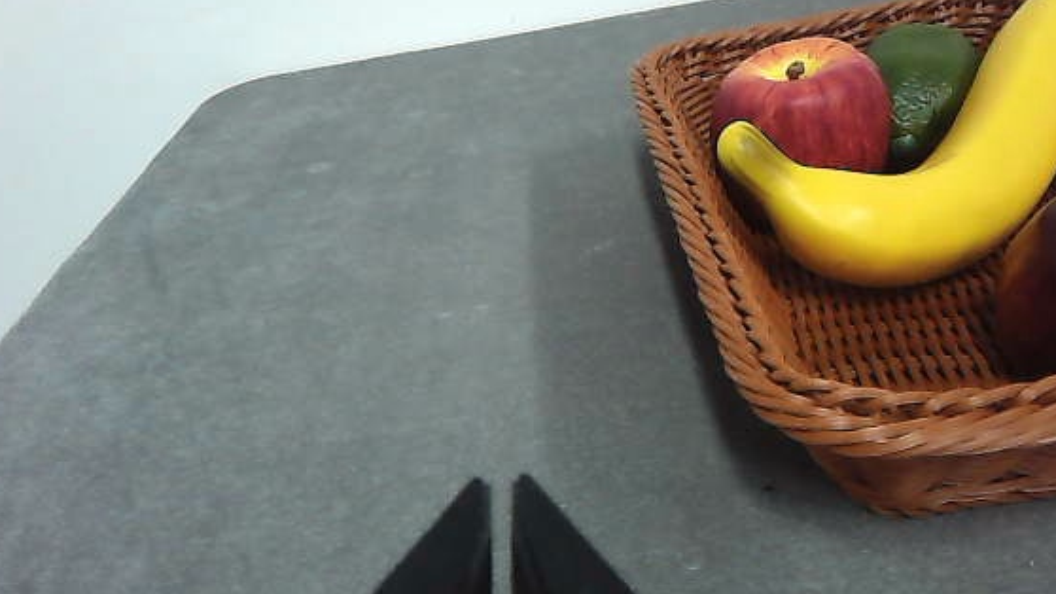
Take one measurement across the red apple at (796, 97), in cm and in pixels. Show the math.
Actual span ≈ 6.5 cm
Opposite edges: (719, 88), (890, 110)
Span in pixels = √((890 - 719)² + (110 - 88)²) = 172 px
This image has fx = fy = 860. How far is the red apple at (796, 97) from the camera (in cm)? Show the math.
Depth = focal length · actual span / span in pixels = 860 · 6.5 / 172 = 32.5 cm
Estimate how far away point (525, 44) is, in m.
0.692
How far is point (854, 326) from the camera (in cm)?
30.9
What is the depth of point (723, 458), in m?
0.279
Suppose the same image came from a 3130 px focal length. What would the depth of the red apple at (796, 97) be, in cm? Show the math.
Depth = focal length · actual span / span in pixels = 3130 · 6.5 / 172 = 118.3 cm
